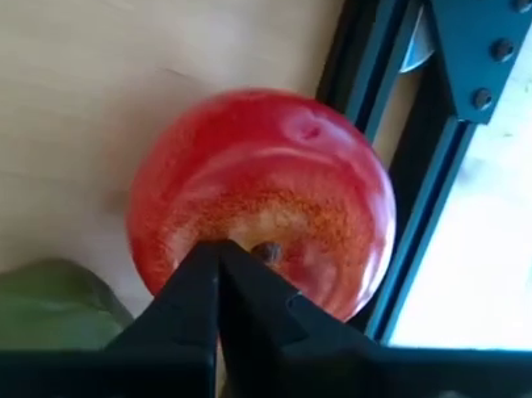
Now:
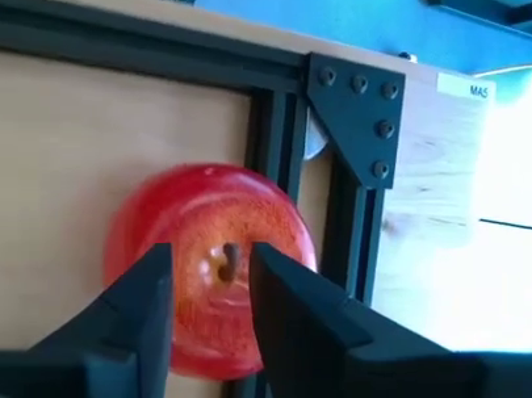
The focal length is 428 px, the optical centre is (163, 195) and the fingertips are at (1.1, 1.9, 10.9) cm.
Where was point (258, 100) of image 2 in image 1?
out of view
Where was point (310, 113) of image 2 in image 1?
[423, 14]
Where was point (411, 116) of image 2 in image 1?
out of view
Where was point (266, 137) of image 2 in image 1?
[361, 39]
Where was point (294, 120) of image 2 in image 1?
[402, 21]
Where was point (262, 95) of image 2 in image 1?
out of view
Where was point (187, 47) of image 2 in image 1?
out of view
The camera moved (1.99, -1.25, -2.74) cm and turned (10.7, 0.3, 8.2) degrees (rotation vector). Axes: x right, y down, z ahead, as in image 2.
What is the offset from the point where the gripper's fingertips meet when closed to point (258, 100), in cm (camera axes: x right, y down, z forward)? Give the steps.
Same point in image 1: out of view, so can't triangulate
Depth ≈ 20.4 cm
Right of the camera = (x − centre x) × depth ÷ focal length = (258 − 163) × 20.4 ÷ 428 = 4.5 cm
Down from the camera = (y − centre y) × depth ÷ focal length = (100 − 195) × 20.4 ÷ 428 = -4.5 cm
From the fingertips = (right, down, depth) − fingertips = (4.5, -4.5, 20.4) − (1.1, 1.9, 10.9) = (3.4, -6.4, 9.5) cm
Is that point where the fingertips would close? no
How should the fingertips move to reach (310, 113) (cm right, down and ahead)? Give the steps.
Same point in image 1: (423, 14)
Lens distortion: small
Corrected for the turn = (423, 14) rotated by (-10.7, -0.3, -8.2) degrees = (382, 71)
Disparity in x = 382 − 310 = 72 px
Pixels from centre = 382 − 163 = 219 px
Depth = (focal length × move right − pixels from centre × move ahead) ÷ disparity = (428 × 1.99 − 219 × (-2.74)) ÷ 72 = (851.72 − (-600.06)) ÷ 72 = 1451.78 ÷ 72 = 20.2 cm
Right of the camera = (x − centre x) × depth ÷ focal length = (310 − 163) × 20.2 ÷ 428 = 6.9 cm
Down from the camera = (y − centre y) × depth ÷ focal length = (113 − 195) × 20.2 ÷ 428 = -3.9 cm
From the fingertips = (right, down, depth) − fingertips = (6.9, -3.9, 20.2) − (1.1, 1.9, 10.9) = (5.8, -5.8, 9.3) cm
Is that point where the fingertips would close? no
